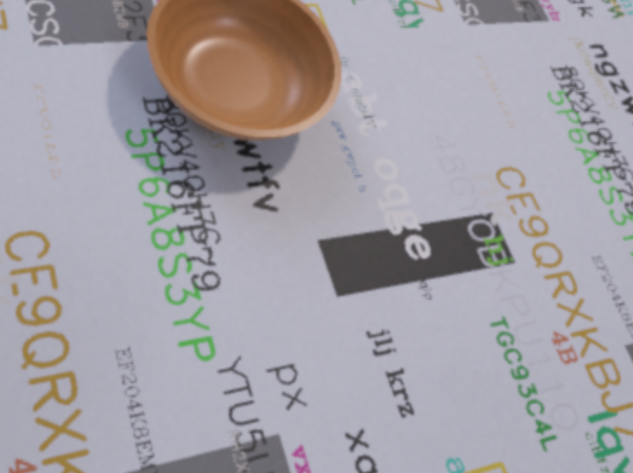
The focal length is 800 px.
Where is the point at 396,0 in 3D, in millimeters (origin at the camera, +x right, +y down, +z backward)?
(38, -112, -377)

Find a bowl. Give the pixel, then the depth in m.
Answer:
(243, 56), 0.324 m

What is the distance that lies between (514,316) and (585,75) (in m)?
0.147

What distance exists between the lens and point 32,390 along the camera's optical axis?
242mm

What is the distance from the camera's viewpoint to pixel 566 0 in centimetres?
42.3

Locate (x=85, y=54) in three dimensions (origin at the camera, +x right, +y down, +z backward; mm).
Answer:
(-90, -71, -301)

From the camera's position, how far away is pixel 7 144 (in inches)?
10.73

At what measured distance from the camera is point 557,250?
0.345m

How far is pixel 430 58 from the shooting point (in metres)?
0.368

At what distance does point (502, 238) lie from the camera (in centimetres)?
33.7

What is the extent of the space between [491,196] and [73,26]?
0.612 ft

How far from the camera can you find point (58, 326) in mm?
253

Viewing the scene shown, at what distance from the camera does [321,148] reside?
1.060 ft

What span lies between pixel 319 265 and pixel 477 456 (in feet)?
0.279
